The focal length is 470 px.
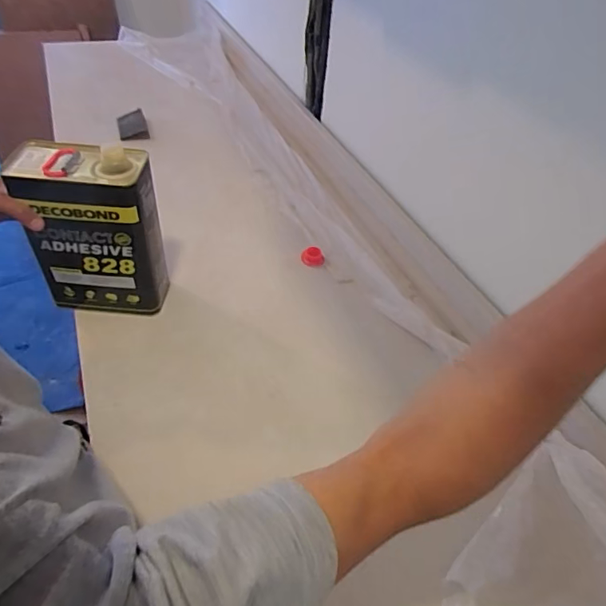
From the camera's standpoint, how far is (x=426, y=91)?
90.5 cm

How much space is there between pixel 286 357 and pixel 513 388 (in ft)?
1.611

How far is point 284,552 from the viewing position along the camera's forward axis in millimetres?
242

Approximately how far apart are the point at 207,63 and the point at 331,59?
0.643m

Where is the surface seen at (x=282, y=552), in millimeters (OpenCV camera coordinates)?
(-10, 125, 242)

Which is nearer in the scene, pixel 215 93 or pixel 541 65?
pixel 541 65

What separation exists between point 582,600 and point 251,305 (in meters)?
0.573

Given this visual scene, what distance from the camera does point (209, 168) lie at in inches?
40.76

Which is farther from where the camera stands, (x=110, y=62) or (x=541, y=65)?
(x=110, y=62)

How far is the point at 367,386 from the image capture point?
2.248 feet

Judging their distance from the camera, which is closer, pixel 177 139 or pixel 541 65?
pixel 541 65

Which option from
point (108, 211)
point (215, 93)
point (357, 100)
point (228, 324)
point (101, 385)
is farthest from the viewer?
point (215, 93)

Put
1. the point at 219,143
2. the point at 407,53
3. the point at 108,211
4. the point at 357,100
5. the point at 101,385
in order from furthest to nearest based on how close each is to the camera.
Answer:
the point at 219,143 → the point at 357,100 → the point at 407,53 → the point at 101,385 → the point at 108,211

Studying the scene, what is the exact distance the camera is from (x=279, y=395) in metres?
0.691

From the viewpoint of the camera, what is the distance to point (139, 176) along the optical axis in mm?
610

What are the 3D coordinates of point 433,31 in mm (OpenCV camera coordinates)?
(241, -503, 831)

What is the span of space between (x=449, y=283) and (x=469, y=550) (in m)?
0.431

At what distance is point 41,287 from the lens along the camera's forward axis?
2.033 m

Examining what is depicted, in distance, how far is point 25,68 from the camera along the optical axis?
2.036m

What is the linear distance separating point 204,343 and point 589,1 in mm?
798

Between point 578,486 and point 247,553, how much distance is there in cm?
45.8

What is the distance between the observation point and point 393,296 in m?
0.798

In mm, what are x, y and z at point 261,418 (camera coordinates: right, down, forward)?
(-58, 162, 667)
